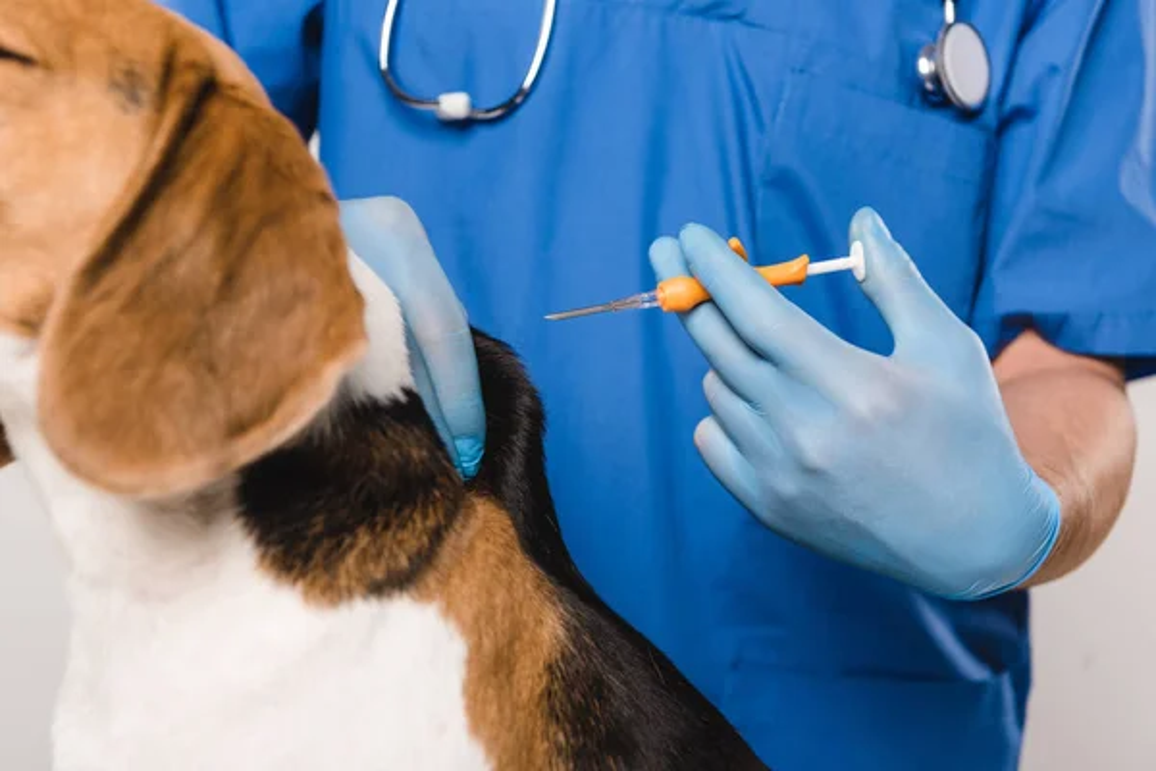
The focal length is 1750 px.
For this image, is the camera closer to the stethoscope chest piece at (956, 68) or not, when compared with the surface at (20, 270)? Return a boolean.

false

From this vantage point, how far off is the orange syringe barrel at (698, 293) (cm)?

68.7 cm

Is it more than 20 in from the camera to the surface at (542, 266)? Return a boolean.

true

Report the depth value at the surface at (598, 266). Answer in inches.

32.0 in

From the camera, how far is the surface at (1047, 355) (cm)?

84.8 cm

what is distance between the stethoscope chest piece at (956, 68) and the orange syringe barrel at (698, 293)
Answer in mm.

213 mm

